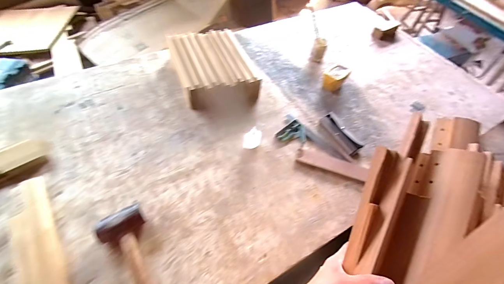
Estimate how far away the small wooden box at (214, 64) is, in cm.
89.6
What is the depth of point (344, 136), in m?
0.782
